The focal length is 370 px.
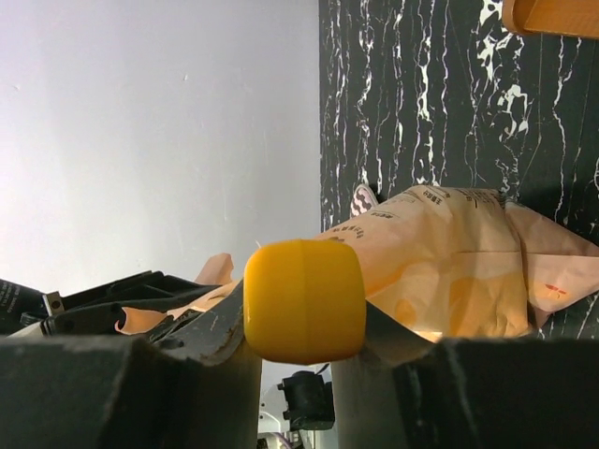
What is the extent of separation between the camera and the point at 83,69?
703 millimetres

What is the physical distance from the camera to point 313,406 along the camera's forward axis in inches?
23.10

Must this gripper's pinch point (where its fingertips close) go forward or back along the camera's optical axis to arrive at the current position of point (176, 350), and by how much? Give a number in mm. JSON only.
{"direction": "back", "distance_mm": 80}

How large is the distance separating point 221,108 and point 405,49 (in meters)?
0.449

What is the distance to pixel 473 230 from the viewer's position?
24.8 centimetres

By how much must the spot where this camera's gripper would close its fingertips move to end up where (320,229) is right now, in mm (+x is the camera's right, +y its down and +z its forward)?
(44, -17, 741)

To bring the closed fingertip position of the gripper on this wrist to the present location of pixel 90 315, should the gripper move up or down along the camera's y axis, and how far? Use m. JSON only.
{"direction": "down", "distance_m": 0.046}

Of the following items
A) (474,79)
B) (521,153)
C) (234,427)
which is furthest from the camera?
(474,79)

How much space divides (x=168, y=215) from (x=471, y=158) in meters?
0.647

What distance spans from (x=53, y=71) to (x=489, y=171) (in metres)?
0.779

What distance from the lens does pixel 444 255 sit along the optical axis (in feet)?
0.780

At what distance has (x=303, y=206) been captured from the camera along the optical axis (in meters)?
0.870

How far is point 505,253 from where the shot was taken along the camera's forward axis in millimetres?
244

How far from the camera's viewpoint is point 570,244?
0.780ft

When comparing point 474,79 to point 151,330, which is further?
point 474,79

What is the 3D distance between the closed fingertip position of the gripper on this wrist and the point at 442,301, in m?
0.125

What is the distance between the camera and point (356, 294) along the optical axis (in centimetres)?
7.9

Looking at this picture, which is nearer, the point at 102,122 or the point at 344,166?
the point at 344,166

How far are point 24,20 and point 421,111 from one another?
72.8 cm

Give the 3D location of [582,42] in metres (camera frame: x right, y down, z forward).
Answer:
(0.187, -0.124, 0.243)

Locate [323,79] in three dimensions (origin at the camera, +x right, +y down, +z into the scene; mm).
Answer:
(42, -308, 754)

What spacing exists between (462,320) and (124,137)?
737 mm

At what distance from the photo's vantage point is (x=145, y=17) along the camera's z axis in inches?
27.84

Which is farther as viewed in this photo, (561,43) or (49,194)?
(49,194)

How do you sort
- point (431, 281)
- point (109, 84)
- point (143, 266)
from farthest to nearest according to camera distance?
point (143, 266) > point (109, 84) > point (431, 281)

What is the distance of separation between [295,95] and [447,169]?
1.666ft

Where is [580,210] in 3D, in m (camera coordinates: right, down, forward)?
(0.193, -0.013, 0.252)
